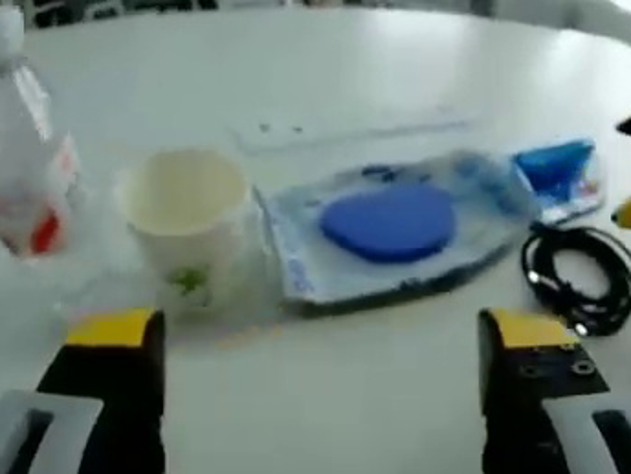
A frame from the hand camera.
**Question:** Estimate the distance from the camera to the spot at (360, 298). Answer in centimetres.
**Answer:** The spot at (360, 298) sits about 24.4 cm away.

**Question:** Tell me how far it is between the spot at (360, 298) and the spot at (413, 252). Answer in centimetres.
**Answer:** They're about 4.7 cm apart.

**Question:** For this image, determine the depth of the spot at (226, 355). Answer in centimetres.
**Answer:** Around 20.7 cm.

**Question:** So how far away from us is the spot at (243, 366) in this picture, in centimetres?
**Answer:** Roughly 20.3 cm from the viewpoint.

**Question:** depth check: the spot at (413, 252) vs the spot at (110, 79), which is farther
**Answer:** The spot at (110, 79), by depth.

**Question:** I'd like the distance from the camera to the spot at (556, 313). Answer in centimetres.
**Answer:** I'd estimate 23.5 cm.

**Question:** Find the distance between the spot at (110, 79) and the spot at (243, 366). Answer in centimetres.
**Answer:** Roughly 43.3 cm in a straight line.

